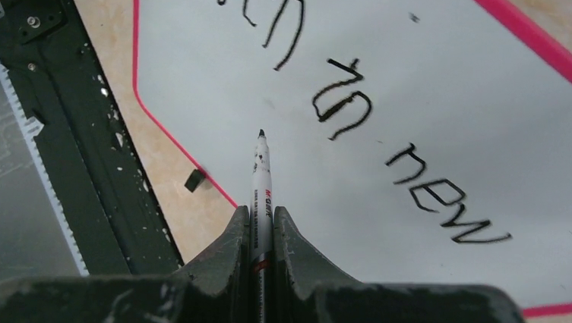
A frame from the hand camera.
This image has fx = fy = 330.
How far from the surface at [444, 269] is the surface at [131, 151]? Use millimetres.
350 millimetres
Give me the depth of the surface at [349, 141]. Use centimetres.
21.3 centimetres
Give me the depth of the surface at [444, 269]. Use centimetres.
21.8 centimetres
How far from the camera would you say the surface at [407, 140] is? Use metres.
0.188 metres
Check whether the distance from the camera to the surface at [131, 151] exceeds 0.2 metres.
yep
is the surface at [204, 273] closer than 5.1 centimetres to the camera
nope
